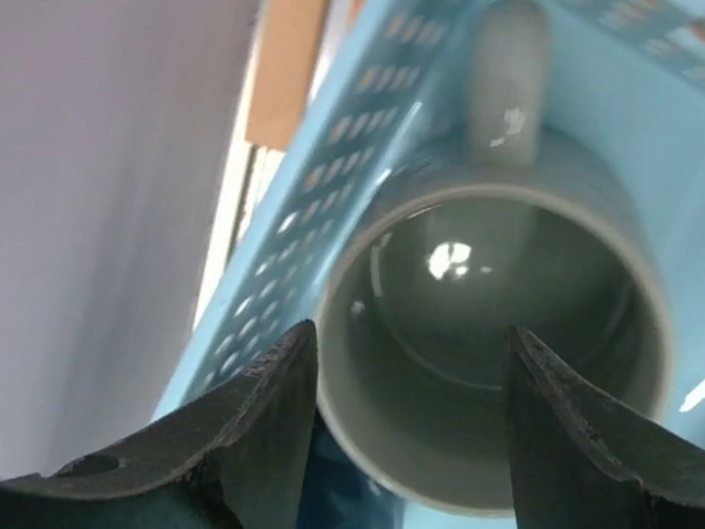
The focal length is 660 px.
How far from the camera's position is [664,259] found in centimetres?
21.8

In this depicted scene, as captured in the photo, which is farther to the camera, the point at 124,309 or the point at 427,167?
the point at 124,309

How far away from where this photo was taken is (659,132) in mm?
207

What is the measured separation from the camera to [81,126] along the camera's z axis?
19.9cm

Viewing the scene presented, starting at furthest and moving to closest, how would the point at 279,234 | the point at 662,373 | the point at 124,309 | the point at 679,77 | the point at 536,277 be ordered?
the point at 124,309 > the point at 536,277 > the point at 679,77 > the point at 279,234 > the point at 662,373

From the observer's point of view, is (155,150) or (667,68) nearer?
(667,68)

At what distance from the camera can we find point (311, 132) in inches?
6.08

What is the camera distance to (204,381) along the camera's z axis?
7.83 inches

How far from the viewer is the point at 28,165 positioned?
7.26 inches

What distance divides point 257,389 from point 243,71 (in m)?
0.208

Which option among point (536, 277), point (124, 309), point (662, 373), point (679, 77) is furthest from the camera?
point (124, 309)

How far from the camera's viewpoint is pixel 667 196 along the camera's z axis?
0.695 ft

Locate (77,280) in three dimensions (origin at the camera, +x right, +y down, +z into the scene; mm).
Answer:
(-90, 5, 227)

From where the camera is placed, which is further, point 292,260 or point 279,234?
point 292,260

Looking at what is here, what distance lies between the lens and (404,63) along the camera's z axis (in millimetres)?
187

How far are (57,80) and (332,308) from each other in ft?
0.313

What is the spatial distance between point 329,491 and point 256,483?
138 mm

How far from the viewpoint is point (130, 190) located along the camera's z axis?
23.7cm

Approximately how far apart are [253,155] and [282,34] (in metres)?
0.055

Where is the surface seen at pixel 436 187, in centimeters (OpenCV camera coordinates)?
(2.0, -1.8, 15.2)

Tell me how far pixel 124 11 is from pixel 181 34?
0.107 ft

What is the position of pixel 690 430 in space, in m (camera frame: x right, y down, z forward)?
(0.125, 0.061, 0.233)

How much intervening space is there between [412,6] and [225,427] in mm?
112
